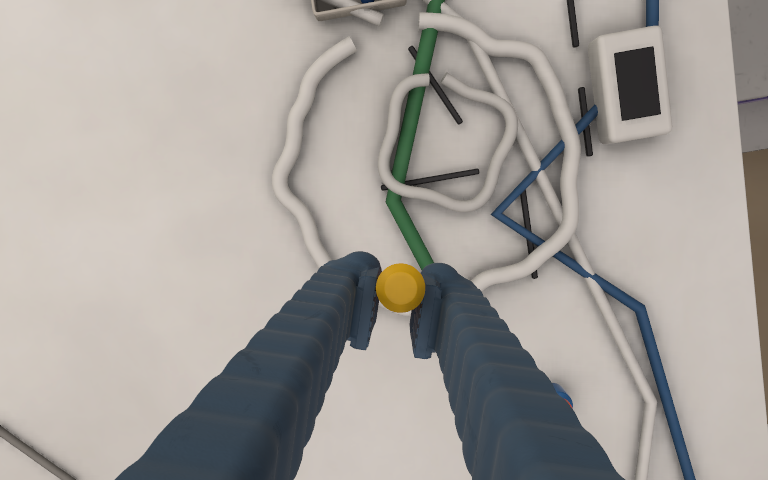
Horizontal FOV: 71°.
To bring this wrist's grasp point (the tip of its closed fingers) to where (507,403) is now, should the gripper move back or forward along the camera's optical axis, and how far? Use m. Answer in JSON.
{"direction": "back", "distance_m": 0.161}

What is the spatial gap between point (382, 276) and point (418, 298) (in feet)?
0.064

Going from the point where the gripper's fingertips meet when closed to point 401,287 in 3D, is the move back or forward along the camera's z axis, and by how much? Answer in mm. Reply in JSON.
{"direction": "back", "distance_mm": 51}

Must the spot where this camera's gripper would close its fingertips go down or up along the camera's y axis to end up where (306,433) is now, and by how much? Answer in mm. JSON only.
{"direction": "down", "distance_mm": 22}

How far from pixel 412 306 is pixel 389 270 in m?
0.020

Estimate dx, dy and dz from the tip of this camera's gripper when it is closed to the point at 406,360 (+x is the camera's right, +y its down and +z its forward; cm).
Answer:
(1.7, 9.3, 27.2)

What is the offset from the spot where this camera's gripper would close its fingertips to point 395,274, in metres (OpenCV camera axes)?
(-0.001, -0.019, -0.051)

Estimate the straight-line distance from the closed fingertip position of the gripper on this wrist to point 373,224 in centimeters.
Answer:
26.1

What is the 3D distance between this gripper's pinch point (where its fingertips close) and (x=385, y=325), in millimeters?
273

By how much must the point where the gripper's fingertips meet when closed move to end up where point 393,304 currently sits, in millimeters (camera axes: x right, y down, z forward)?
(-2, -5, -51)

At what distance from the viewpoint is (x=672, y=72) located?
20.92 inches

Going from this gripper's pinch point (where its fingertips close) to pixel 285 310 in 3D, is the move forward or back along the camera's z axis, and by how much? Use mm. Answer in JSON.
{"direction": "back", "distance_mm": 105}

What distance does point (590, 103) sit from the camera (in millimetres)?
537

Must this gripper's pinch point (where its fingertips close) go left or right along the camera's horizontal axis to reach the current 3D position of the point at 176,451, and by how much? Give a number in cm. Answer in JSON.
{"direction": "left", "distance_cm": 4.4}

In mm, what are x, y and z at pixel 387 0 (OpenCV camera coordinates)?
(3, -225, 509)

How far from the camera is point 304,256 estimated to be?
0.562 meters

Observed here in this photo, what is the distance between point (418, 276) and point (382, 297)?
1.9cm

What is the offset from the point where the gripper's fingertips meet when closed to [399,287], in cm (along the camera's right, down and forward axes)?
(0.0, -1.3, -5.1)

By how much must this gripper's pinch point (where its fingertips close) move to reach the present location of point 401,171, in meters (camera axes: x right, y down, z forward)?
(0.011, -0.102, 0.235)

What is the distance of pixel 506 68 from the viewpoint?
53.5 centimetres
